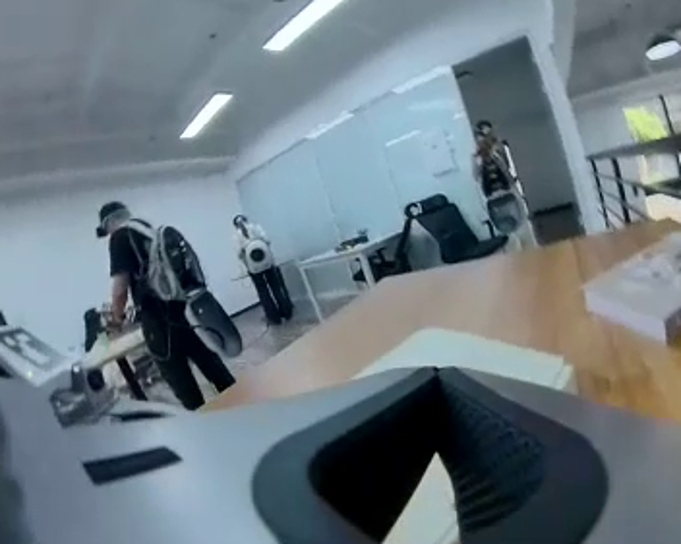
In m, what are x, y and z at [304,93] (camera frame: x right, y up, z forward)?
(-0.643, 2.483, 3.815)

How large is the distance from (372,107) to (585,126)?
4211 mm

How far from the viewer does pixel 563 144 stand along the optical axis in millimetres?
1994

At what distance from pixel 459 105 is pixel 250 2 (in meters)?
2.627

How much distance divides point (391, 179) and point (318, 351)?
3.016 m

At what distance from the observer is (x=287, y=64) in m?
3.778

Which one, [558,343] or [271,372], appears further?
[271,372]

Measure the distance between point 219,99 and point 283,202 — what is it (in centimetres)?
188.0

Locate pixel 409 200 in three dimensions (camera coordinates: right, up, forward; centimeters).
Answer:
(78.6, 84.5, 330.6)

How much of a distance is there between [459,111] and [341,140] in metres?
1.646

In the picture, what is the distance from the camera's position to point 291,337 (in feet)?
11.230

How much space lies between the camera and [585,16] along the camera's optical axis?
7.713 ft

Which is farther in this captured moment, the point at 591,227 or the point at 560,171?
the point at 560,171

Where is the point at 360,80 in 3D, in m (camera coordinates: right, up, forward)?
(0.124, 2.357, 3.189)

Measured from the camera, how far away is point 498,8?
1881mm

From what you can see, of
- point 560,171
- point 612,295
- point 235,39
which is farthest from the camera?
point 560,171

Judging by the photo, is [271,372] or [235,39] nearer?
[271,372]

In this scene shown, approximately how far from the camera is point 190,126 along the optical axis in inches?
140.99

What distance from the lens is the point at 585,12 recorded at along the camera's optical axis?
2267mm

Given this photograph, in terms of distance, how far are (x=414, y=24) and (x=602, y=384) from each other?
3718 millimetres

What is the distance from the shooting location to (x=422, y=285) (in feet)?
2.934

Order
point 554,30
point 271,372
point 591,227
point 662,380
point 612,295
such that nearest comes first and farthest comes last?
point 662,380, point 612,295, point 271,372, point 554,30, point 591,227

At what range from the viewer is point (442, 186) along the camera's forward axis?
297.9cm
